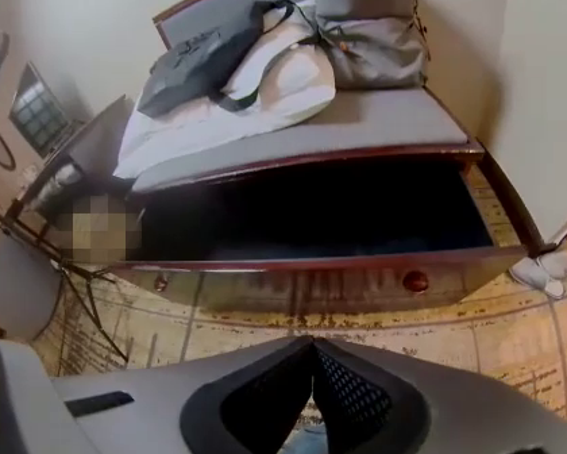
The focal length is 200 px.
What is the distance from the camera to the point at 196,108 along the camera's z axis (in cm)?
53.8

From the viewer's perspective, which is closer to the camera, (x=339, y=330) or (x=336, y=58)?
(x=336, y=58)

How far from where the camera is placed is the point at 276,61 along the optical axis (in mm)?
371

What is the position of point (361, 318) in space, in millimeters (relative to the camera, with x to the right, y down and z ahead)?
(239, 289, 576)

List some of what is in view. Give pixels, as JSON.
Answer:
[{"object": "wooden drawer", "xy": [282, 285]}, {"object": "round dark red knob", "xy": [415, 283]}]

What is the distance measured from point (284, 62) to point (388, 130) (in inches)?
10.15

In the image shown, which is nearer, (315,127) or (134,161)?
(315,127)

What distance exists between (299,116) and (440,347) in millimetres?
729

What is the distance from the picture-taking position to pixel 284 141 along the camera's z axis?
0.418m

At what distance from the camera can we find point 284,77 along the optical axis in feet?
1.224

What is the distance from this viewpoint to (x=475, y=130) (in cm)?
71.1

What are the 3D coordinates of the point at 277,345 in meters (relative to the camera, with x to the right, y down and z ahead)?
(-0.004, 0.060, 0.095)

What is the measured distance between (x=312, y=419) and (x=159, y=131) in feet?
3.064

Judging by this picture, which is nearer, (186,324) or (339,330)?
(339,330)

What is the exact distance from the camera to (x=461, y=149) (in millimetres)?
283

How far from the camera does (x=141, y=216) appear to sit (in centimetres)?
57.6

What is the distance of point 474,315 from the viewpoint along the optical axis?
0.443 meters

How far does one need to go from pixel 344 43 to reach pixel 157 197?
2.072 feet
